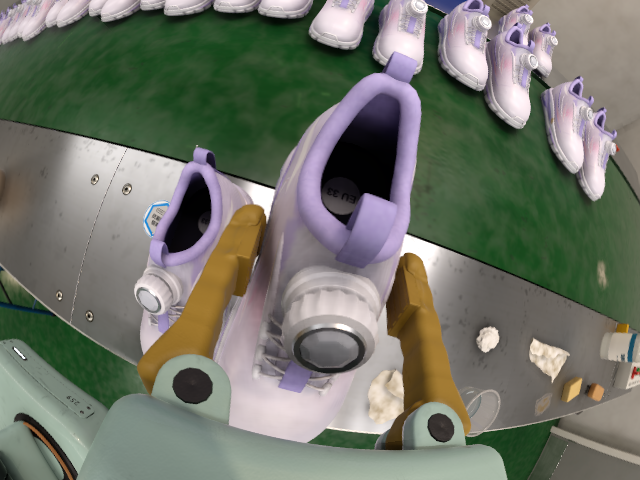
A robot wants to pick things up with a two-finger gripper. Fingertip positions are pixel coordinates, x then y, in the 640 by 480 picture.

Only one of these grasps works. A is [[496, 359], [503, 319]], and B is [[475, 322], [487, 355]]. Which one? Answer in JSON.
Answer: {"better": "B", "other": "misses"}

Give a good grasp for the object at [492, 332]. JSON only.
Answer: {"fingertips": [[478, 358], [488, 318]]}

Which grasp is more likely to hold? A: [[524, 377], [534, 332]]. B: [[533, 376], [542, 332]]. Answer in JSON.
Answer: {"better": "B", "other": "slips"}

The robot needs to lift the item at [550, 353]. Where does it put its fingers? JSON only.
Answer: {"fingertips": [[538, 374], [547, 341]]}

